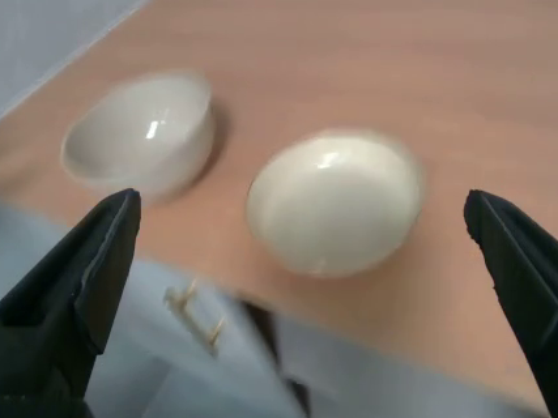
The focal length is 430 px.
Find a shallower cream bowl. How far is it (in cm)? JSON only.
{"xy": [335, 201], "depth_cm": 35.1}
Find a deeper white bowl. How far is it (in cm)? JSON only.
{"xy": [140, 131], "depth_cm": 45.9}
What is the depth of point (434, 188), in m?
0.342
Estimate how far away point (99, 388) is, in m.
0.929
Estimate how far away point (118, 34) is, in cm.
69.6
